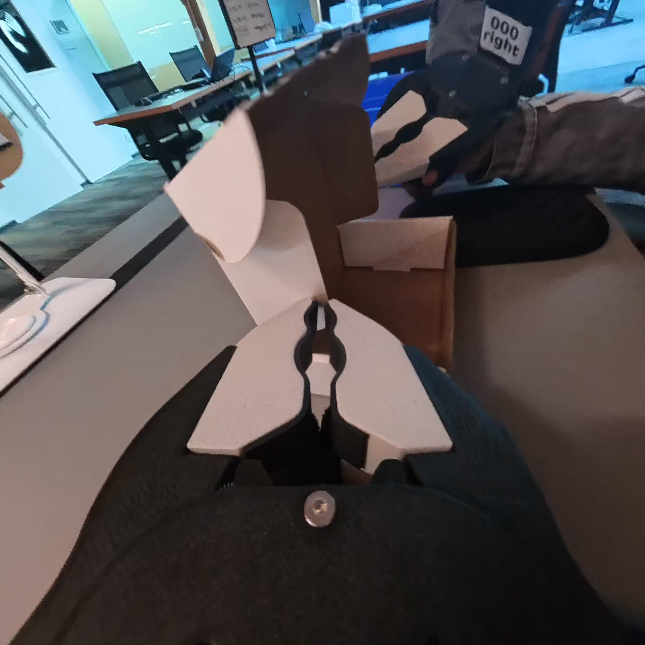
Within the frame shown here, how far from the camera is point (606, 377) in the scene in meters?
0.172

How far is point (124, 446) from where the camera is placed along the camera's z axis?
8.24 inches

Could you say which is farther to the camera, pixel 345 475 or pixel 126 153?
pixel 126 153

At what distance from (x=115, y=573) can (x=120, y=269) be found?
1.561 ft

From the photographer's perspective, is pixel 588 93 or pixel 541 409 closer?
pixel 541 409

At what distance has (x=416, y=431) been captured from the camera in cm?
6.7

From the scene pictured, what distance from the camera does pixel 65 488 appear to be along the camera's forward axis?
0.196 m

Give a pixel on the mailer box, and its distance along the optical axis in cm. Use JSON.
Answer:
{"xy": [394, 303], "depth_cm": 25.2}

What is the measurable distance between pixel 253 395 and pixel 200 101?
279.1 cm

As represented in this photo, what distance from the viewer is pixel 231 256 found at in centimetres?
10.8

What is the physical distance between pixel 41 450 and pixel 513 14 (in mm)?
483

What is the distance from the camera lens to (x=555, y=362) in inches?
7.29

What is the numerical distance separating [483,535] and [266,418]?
0.050 m

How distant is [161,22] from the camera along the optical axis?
4057mm

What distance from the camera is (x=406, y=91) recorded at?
22.8 centimetres

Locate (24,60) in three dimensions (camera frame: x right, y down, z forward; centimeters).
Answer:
(-359.8, -316.4, 326.5)

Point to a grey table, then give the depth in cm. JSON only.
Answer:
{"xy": [104, 366], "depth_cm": 27.4}

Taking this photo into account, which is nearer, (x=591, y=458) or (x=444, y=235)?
(x=591, y=458)

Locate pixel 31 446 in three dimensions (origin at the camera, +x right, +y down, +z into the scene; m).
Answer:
(-0.244, 0.104, 0.227)
